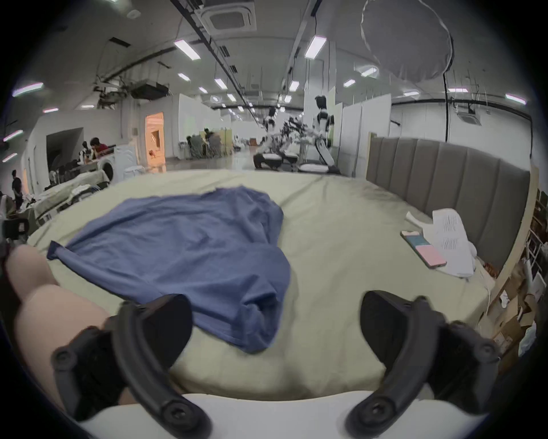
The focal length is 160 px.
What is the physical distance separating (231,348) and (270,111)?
4.463 metres

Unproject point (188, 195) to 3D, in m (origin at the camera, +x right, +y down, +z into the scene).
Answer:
(-0.310, -0.089, 0.535)

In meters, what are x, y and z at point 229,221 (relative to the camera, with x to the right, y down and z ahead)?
(-0.107, 0.004, 0.377)

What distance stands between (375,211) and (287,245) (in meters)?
0.405

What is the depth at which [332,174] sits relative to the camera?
253.9cm

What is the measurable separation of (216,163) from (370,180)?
205.68 inches

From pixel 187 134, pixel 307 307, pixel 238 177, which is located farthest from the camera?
pixel 187 134

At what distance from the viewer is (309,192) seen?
664mm

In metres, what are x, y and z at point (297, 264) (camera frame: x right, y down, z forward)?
(0.042, 0.078, 0.277)

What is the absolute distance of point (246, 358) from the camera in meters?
0.131

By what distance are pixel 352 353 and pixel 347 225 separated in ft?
1.115

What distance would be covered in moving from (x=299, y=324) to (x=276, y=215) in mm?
269

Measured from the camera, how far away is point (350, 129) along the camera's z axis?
323.6 centimetres

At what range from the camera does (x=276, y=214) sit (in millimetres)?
404

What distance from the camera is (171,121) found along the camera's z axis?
5.463 m

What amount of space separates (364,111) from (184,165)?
5.641 metres

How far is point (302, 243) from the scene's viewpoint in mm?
334

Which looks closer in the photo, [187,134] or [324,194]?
[324,194]

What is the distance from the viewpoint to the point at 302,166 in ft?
8.838

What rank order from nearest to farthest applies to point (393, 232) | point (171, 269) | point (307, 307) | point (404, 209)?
point (307, 307) → point (171, 269) → point (393, 232) → point (404, 209)

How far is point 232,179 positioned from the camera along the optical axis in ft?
2.723

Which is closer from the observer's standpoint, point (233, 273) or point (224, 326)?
point (224, 326)

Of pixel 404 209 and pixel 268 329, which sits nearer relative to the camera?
pixel 268 329
